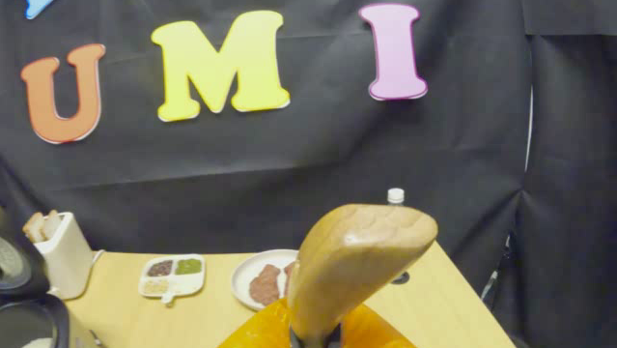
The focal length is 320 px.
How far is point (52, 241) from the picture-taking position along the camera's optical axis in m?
0.502

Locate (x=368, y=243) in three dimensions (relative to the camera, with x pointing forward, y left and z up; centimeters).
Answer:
(7.9, -1.6, -2.1)

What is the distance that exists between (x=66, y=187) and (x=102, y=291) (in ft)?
1.304

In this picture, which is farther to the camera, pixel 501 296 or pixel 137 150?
pixel 501 296

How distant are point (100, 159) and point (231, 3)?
609 millimetres

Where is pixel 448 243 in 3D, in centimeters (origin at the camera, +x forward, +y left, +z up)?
(92.4, -46.2, -25.8)

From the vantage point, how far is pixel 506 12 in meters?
0.705

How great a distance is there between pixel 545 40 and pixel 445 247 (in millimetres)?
837

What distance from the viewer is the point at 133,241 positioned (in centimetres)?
83.2

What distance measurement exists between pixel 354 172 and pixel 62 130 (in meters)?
0.867

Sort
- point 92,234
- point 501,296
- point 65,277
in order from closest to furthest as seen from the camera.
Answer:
point 65,277 → point 92,234 → point 501,296

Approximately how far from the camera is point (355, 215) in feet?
0.286

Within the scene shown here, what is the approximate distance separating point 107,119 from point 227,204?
1.453ft

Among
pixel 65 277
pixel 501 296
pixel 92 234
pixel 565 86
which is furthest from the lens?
pixel 501 296

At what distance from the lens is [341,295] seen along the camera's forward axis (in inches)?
3.48

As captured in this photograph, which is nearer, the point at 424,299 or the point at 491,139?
the point at 424,299

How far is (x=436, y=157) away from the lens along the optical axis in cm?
84.2

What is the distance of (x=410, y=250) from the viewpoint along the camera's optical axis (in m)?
0.077

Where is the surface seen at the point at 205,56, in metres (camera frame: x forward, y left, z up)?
(0.726, 0.271, 0.349)

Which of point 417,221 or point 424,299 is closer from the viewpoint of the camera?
point 417,221

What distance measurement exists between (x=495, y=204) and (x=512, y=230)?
17.0 cm

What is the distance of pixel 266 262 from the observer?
0.684 m

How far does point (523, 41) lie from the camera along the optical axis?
2.380 ft
